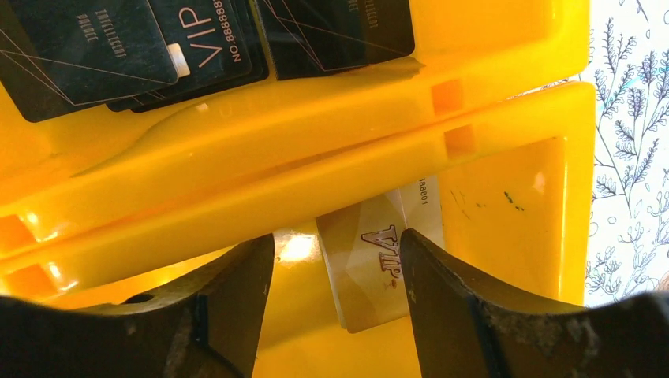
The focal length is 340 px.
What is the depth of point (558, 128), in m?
0.080
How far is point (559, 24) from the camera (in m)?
0.075
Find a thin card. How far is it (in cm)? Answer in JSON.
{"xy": [80, 46], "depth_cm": 11.3}
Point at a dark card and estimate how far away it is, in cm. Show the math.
Location: (330, 37)
Opposite edges: (267, 40), (412, 27)
Size in pixels = sqrt((412 - 267)**2 + (40 - 27)**2) = 146 px
Real size ~ 5.4 cm
Depth = focal length * real size / size in pixels = 340 * 5.4 / 146 = 12.6 cm
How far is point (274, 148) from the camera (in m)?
0.070
